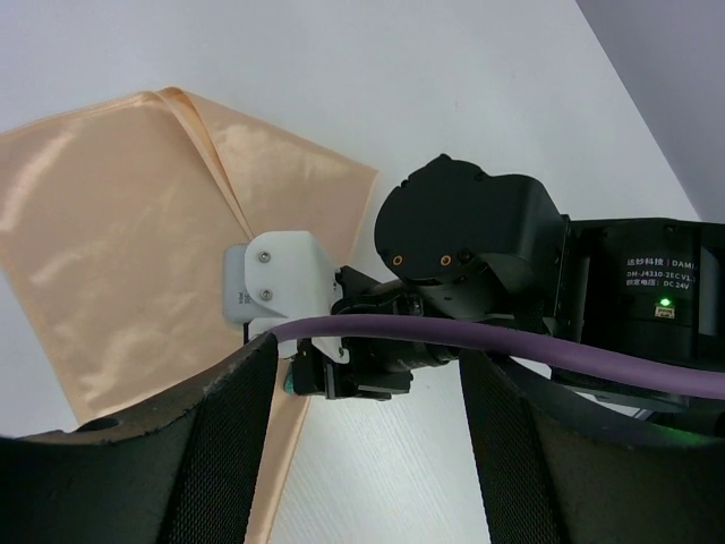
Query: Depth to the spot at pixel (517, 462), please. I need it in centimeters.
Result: It's about 9.0 cm away.
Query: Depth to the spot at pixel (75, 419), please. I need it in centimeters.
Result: It's about 34.3 cm away.
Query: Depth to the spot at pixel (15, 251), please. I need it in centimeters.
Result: It's about 35.2 cm away.
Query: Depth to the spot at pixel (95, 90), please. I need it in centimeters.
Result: It's about 39.7 cm away.
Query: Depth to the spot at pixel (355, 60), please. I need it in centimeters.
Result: It's about 49.1 cm away.
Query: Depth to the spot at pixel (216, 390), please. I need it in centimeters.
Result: It's about 9.1 cm away.
